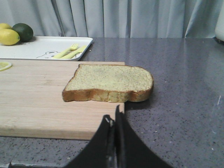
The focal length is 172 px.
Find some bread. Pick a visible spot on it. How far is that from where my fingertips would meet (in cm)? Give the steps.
Where the fingertips would meet: pixel (115, 127), depth: about 11.7 cm
Bread: pixel (110, 83), depth: about 27.9 cm
Ahead = object depth - fingertip depth = 27.9 - 11.7 = 16.2 cm
Right of the fingertips: about -0.4 cm
Down from the fingertips: about -2.6 cm
Distance = sqrt(ahead^2 + right^2 + down^2) = sqrt(16.2^2 + (-0.4)^2 + (-2.6)^2) = 16.4 cm
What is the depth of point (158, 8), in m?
0.687
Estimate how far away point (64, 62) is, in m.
0.416
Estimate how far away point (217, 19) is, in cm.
66.4
